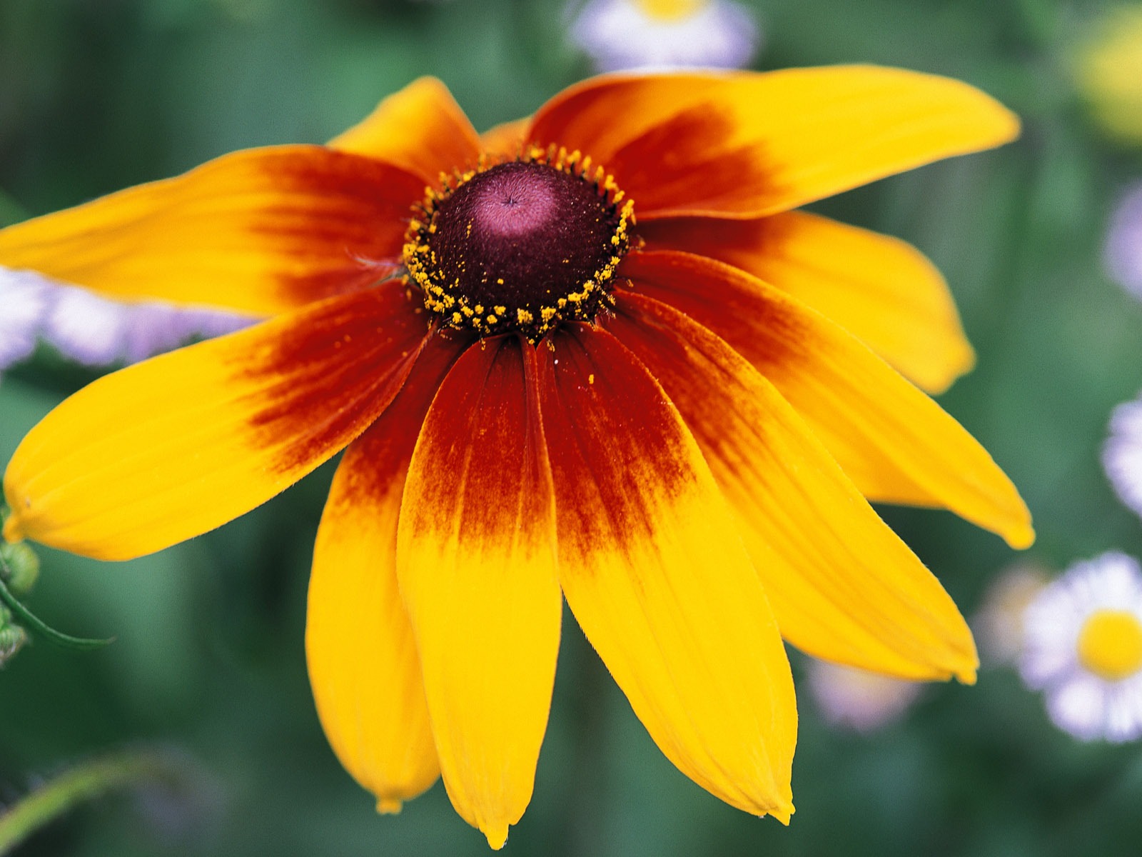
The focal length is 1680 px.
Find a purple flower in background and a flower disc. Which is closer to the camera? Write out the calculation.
Purple flower in background: at (859, 696), depth: about 20.8 cm
Flower disc: at (519, 247), depth: about 14.2 cm
Comparison: 14.2 < 20.8
Answer: flower disc
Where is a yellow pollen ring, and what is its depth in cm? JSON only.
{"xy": [507, 314], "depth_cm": 14.4}
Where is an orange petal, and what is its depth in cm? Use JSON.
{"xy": [665, 576], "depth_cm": 13.5}
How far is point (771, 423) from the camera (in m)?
0.138
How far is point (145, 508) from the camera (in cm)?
13.6
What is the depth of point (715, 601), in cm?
13.3
